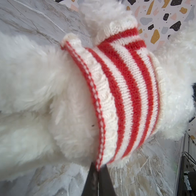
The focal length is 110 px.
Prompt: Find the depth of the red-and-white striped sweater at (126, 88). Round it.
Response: 3 in

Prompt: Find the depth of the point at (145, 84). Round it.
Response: 3 in

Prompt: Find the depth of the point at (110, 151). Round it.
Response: 3 in

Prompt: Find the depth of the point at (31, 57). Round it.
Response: 3 in

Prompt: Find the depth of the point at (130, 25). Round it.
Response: 4 in

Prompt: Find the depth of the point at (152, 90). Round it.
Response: 4 in

